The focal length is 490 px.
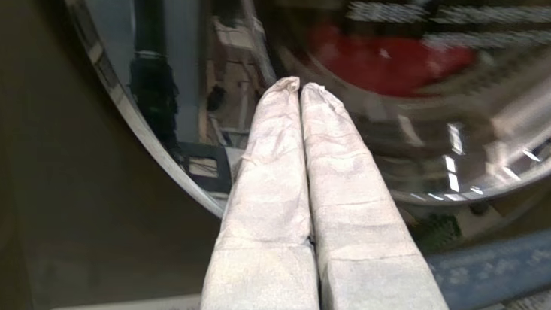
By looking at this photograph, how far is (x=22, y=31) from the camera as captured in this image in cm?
23.0

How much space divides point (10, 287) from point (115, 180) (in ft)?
0.358

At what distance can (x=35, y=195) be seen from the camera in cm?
28.6

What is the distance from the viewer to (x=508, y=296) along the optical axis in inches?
22.61

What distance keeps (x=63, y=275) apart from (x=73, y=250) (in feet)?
0.073

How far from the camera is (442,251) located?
444 mm

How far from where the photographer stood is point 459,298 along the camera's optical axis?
52.1 cm

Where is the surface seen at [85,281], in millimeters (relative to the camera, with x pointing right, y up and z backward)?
(-131, -86, -336)

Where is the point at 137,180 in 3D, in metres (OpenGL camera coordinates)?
(-0.086, -0.016, -0.302)

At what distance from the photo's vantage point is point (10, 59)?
238mm

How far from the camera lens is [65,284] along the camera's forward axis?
13.06 inches

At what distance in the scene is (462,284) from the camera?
50.4cm

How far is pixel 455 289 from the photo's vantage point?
50.3 centimetres

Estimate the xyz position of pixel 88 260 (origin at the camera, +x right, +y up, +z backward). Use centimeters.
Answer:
(-12.5, -7.0, -32.7)
